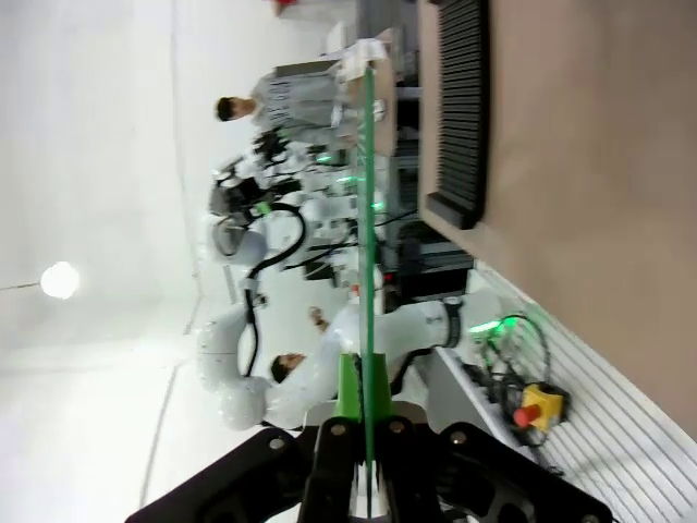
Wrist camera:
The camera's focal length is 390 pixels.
Q1. What distance separates the point at [157, 117] from the camera? Roughly is fine.
A1. The point at [157, 117] sits about 3.9 meters away.

Q2. What distance separates the point at [581, 437] from the camera? Roughly is fine.
A2. The point at [581, 437] sits about 0.6 meters away.

Q3. What distance separates the point at [26, 300] from the camera? Roughly is fine.
A3. The point at [26, 300] sits about 4.1 meters away.

Q4. What distance separates the point at [104, 491] from the camera? Roughly is fine.
A4. The point at [104, 491] sits about 2.2 meters away.

Q5. What distance separates the point at [573, 455] from the camera? Roughly is fine.
A5. The point at [573, 455] sits about 0.6 meters away.

Q6. What distance separates the point at [535, 342] from the camera? Roughly is fine.
A6. The point at [535, 342] sits about 0.8 meters away.

Q7. the depth at the point at [70, 116]? Roughly is fine.
A7. It's 3.5 meters away.

Q8. How far would I have to move to get from the point at [70, 116] to the point at [573, 455] in a straight line? Roughly is fine.
A8. Looks like 5.2 meters.

